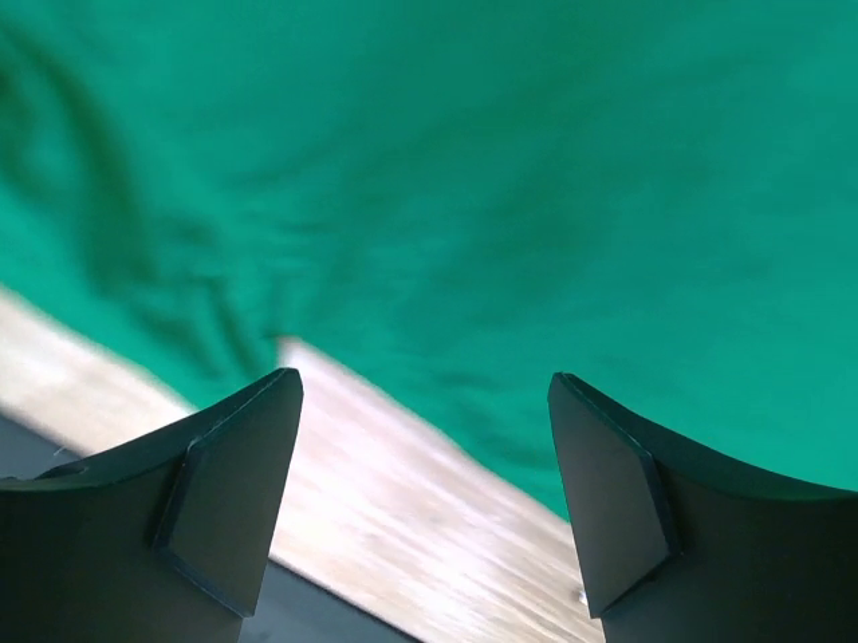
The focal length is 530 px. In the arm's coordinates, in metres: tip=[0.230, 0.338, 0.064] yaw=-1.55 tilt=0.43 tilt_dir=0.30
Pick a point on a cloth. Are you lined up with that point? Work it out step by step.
Cloth: pixel (480, 197)
Spot straight below the gripper: (440, 310)
Gap right in the picture: about 0.013 m
Gap up in the picture: about 0.043 m
Picture right, in the arm's axes = (cos(yaw), sin(yaw)) = (cos(-1.55), sin(-1.55)) = (0.021, -1.000)
Picture up, in the arm's axes = (-sin(yaw), cos(yaw)) = (1.000, 0.021)
Move = gap right * picture right + gap up * picture up = 0.013 * (0.021, -1.000) + 0.043 * (1.000, 0.021) = (0.043, -0.012) m
New position = tip + move = (0.230, 0.338) + (0.043, -0.012) = (0.273, 0.326) m
Length of the move = sqrt(0.043^2 + (-0.012)^2) = 0.045 m
Lined up (within 0.02 m)? 0.045 >= 0.02, so no
